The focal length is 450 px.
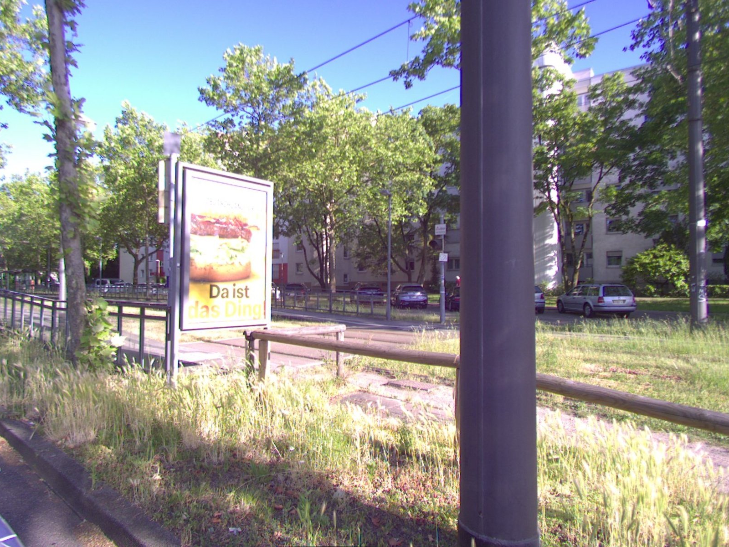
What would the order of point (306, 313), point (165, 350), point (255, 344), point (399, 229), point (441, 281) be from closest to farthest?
point (165, 350) < point (255, 344) < point (306, 313) < point (399, 229) < point (441, 281)

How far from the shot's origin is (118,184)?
90.5ft

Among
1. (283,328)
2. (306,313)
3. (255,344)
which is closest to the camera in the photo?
(283,328)

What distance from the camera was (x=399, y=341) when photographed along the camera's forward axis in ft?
36.1

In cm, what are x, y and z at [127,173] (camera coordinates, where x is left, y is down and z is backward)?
(1492, -608, -2757)

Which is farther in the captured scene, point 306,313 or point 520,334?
point 306,313

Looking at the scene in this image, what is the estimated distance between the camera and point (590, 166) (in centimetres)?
3257

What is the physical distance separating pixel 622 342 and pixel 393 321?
761cm

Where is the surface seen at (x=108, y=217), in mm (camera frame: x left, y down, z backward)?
(23710, -5006, -40399)

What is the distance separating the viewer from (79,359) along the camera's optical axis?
280 inches

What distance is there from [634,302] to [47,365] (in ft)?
67.8

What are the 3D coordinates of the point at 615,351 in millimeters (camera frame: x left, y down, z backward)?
(-4968, 1500, -9454)

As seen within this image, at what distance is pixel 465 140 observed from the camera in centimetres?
213

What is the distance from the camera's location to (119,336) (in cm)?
604

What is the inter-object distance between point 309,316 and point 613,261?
32.0 m

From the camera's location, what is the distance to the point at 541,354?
27.2ft

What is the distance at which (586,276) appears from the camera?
4056 cm

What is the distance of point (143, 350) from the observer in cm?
859

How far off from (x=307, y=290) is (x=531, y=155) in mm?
17730

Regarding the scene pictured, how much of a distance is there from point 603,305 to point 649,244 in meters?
22.8

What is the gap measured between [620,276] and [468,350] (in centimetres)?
3588

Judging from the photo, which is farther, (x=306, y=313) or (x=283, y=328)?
(x=306, y=313)

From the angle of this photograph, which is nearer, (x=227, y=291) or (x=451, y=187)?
(x=227, y=291)
